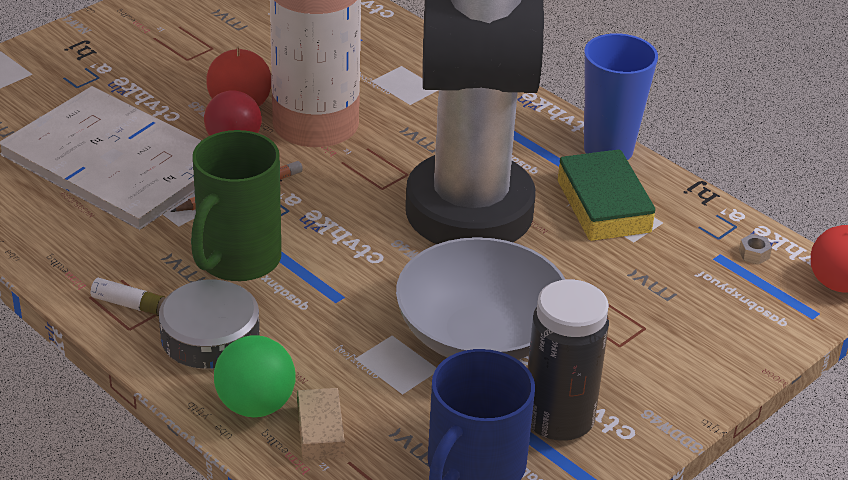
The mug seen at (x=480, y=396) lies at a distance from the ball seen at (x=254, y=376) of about 0.2m.
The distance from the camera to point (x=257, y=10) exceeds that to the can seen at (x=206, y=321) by 0.5m.
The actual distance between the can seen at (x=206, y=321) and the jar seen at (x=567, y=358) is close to 0.3m.
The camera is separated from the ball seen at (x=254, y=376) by 1.3m.
